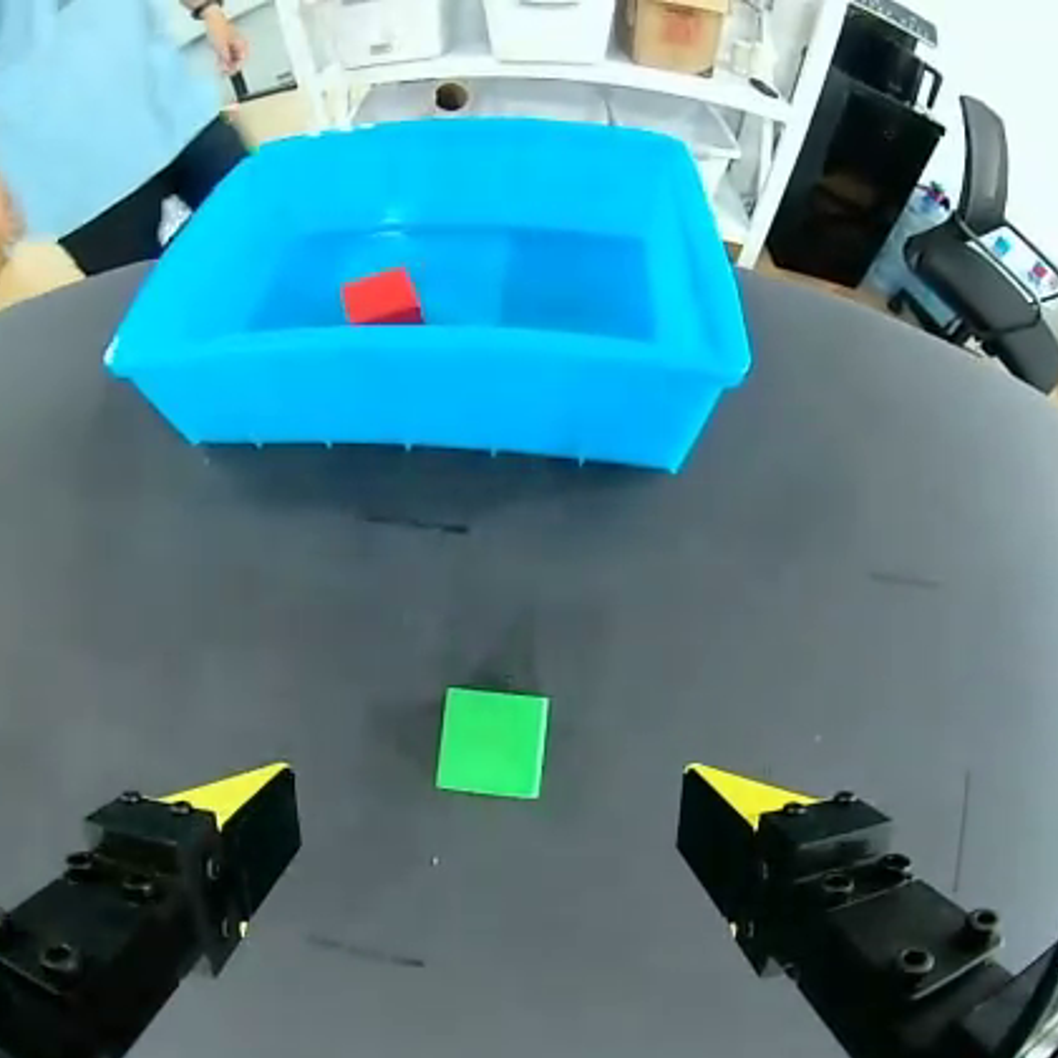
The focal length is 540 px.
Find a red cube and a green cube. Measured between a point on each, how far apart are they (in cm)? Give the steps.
Red cube: at (376, 301), depth ~ 18.9 cm
Green cube: at (494, 731), depth ~ 14.5 cm
Offset in the image plane ~ 16.5 cm
Depth offset = 18.9 - 14.5 = 4.4 cm
Total distance = sqrt(offset in the image plane**2 + depth offset**2) = sqrt(16.5**2 + 4.4**2) = 17.1 cm
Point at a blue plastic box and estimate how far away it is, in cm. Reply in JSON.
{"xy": [560, 250], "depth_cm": 23.5}
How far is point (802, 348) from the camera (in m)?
0.222
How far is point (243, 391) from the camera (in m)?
0.165
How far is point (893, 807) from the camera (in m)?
0.159
